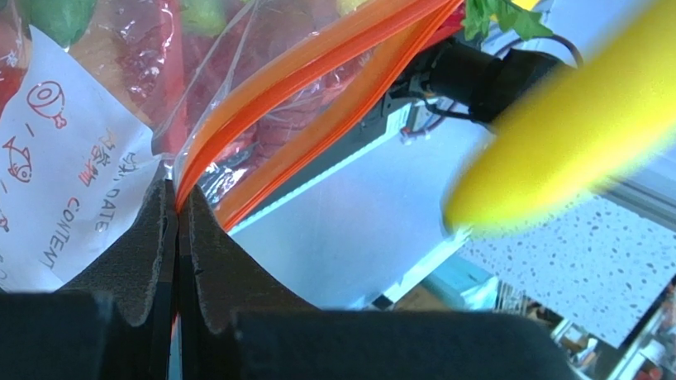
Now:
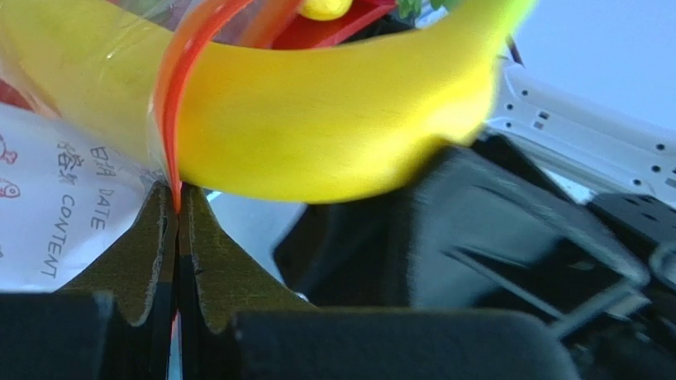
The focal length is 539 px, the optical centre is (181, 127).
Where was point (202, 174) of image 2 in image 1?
moved
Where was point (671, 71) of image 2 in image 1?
out of view
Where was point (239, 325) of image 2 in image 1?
on the gripper
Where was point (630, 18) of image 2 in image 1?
out of view
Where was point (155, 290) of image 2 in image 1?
on the gripper
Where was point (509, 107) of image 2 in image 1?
hidden
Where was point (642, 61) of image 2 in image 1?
out of view
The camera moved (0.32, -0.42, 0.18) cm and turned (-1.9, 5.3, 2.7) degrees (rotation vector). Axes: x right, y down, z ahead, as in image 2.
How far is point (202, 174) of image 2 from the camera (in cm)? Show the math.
Match in image 1: it moved, so can't triangulate
Estimated depth ≈ 13.4 cm
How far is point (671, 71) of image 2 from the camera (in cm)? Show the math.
Match in image 1: out of view, so can't triangulate
Estimated depth ≈ 68.5 cm
